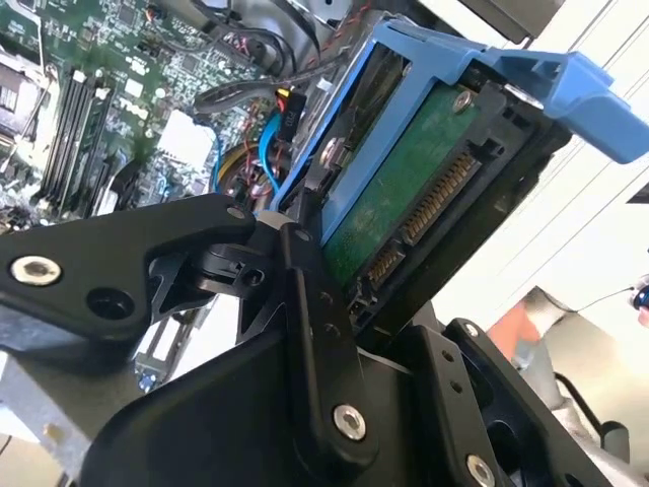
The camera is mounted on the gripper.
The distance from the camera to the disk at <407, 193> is 10.3 centimeters.
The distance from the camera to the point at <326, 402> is 6.7 centimeters.
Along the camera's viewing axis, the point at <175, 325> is 43.2 centimeters out.
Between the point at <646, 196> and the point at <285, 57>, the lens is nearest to the point at <285, 57>.
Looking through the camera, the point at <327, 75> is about 27.7 centimeters away.
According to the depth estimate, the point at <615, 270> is 61.3 centimeters from the camera.
